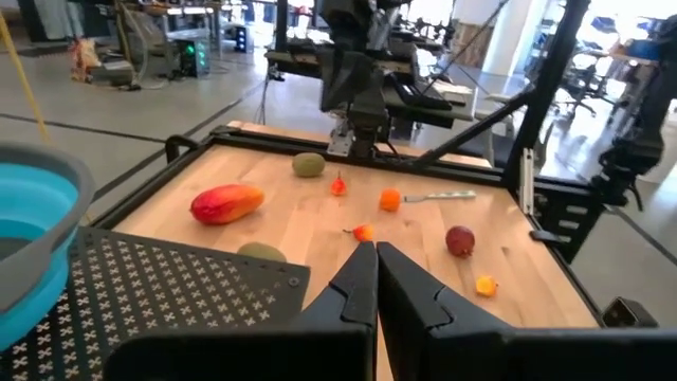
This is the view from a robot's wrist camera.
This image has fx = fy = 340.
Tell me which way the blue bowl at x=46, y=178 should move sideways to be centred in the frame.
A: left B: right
B
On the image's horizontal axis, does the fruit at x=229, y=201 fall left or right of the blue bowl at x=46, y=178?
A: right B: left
A
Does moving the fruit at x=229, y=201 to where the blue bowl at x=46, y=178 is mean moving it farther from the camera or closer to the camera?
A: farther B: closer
B
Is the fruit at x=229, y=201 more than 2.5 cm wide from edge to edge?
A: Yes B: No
A
